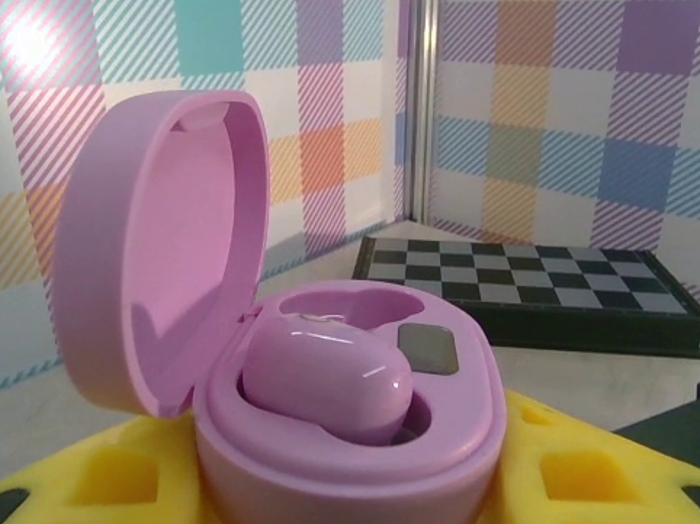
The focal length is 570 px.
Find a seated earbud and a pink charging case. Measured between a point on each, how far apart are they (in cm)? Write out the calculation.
Seated earbud: at (318, 370), depth ≈ 6.7 cm
Pink charging case: at (163, 218), depth ≈ 7.9 cm
Offset across the image ≈ 2.8 cm
Depth offset = 7.9 - 6.7 = 1.2 cm
Straight-line distance = √(offset across the image² + depth offset²) = √(2.8² + 1.2²) = 3.0 cm
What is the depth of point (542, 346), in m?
0.57
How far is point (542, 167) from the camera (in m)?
0.84
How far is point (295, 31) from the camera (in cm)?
72.5
